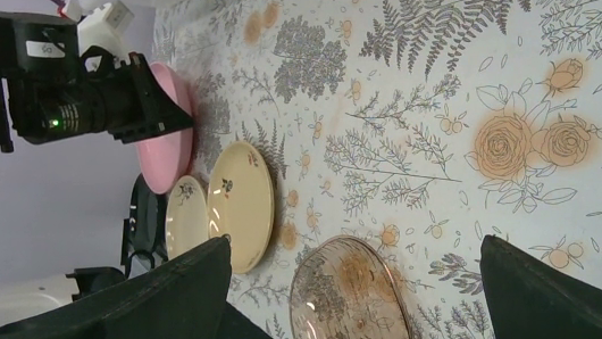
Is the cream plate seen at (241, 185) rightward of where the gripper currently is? no
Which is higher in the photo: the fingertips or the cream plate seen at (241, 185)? the cream plate seen at (241, 185)
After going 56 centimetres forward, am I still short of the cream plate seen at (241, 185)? no
